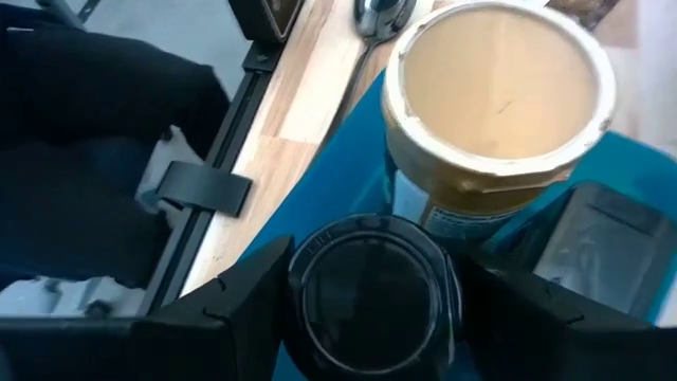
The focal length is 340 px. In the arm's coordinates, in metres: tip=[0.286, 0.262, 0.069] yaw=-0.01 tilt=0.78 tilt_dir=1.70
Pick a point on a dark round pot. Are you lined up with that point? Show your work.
Dark round pot: pixel (369, 302)
Going straight down, the gripper lands at: (371, 250)
Gap right in the picture ≈ 0.000 m
Gap up in the picture ≈ -0.019 m
Picture right, in the arm's axes = (cos(yaw), sin(yaw)) = (cos(-0.01), sin(-0.01)) = (1.000, -0.010)
Picture up, in the arm's axes = (-sin(yaw), cos(yaw)) = (0.010, 1.000)
Move = gap right · picture right + gap up · picture up = 0.000 · (1.000, -0.010) + (-0.019) · (0.010, 1.000) = (0.000, -0.019) m
New position = tip + move = (0.286, 0.262) + (0.000, -0.019) = (0.286, 0.243) m
Length of the move = √(0.000² + (-0.019)²) = 0.019 m
Lined up (within 0.02 m)? 0.019 < 0.02, so yes
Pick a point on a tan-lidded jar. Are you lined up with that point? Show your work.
Tan-lidded jar: pixel (497, 90)
Going straight down, the gripper lands at: (371, 250)
Gap right in the picture ≈ 0.036 m
Gap up in the picture ≈ 0.033 m
Picture right, in the arm's axes = (cos(yaw), sin(yaw)) = (cos(-0.01), sin(-0.01)) = (1.000, -0.010)
Picture up, in the arm's axes = (-sin(yaw), cos(yaw)) = (0.010, 1.000)
Move = gap right · picture right + gap up · picture up = 0.036 · (1.000, -0.010) + 0.033 · (0.010, 1.000) = (0.036, 0.033) m
New position = tip + move = (0.286, 0.262) + (0.036, 0.033) = (0.322, 0.295) m
Length of the move = √(0.036² + 0.033²) = 0.049 m
Lined up (within 0.02 m)? 0.049 ≥ 0.02, so no
